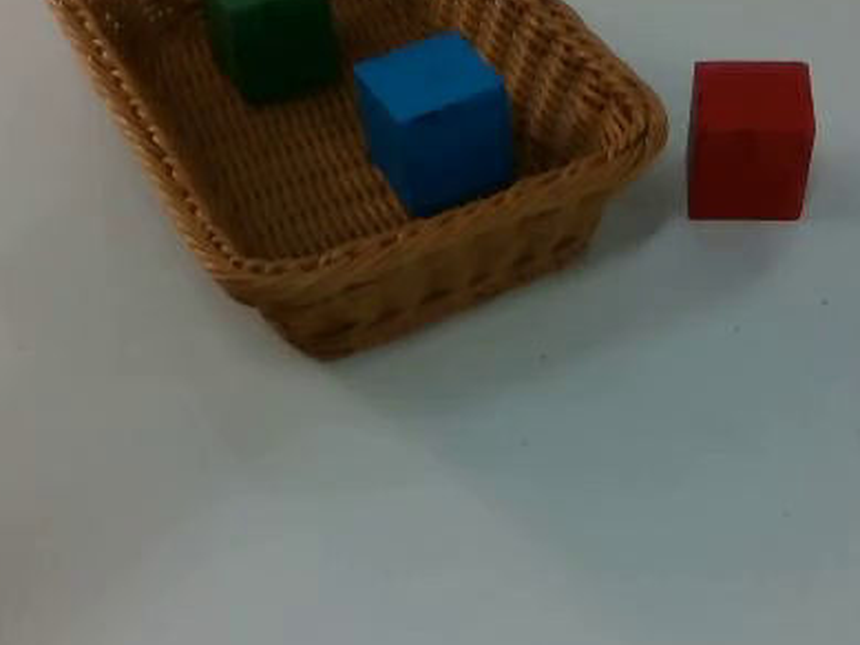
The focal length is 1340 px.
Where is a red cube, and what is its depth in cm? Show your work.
Pixel: (752, 107)
Edges: (751, 62), (751, 219)
Apparent span = 219 - 62 = 157 px
Actual span ≈ 6.6 cm
Depth = focal length · actual span / apparent span = 1340 · 6.6 / 157 = 56.3 cm
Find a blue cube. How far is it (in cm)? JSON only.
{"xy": [434, 104], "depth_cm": 54.8}
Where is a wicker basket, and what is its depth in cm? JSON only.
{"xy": [270, 188], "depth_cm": 60.2}
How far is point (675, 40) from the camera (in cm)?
68.1
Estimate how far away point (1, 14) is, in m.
0.72
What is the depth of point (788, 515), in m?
0.48
